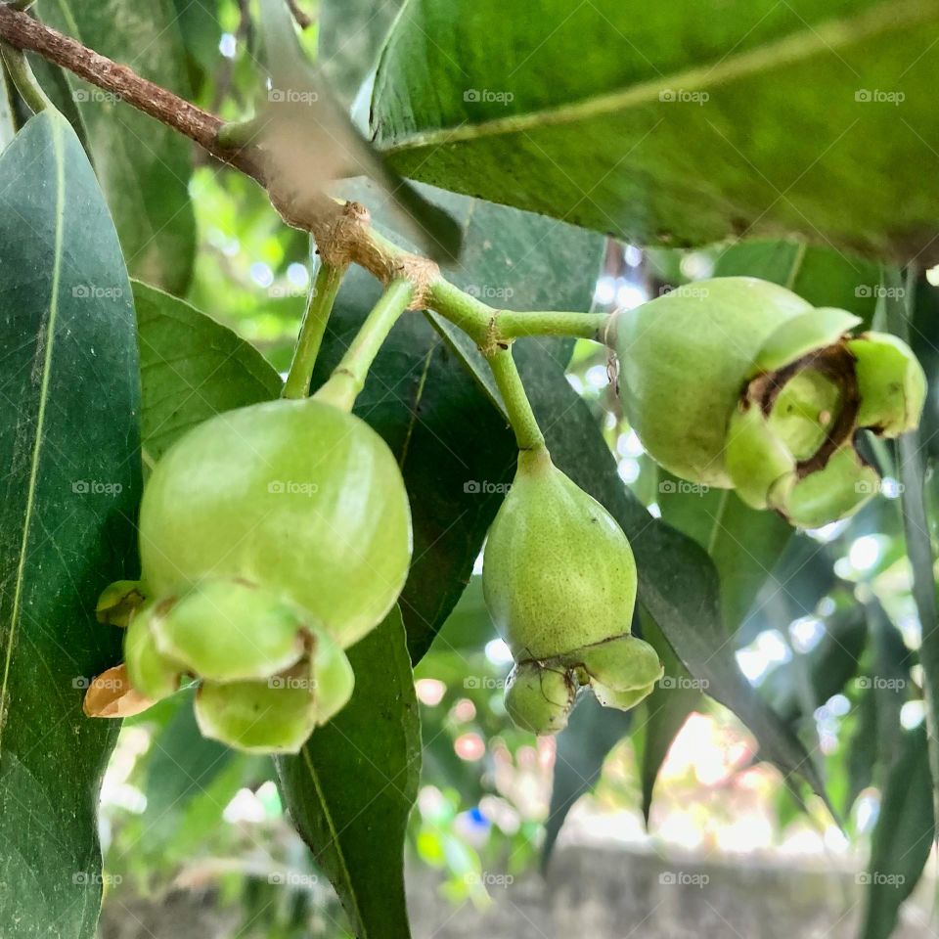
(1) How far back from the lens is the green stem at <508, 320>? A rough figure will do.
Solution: 19 centimeters
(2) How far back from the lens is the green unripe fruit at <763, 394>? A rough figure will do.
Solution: 16 centimeters
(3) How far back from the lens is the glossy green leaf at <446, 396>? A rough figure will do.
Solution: 26 centimeters
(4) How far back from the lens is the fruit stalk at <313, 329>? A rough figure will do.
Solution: 19 centimeters
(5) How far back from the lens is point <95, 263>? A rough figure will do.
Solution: 20 centimeters
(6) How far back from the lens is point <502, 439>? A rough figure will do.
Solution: 25 centimeters
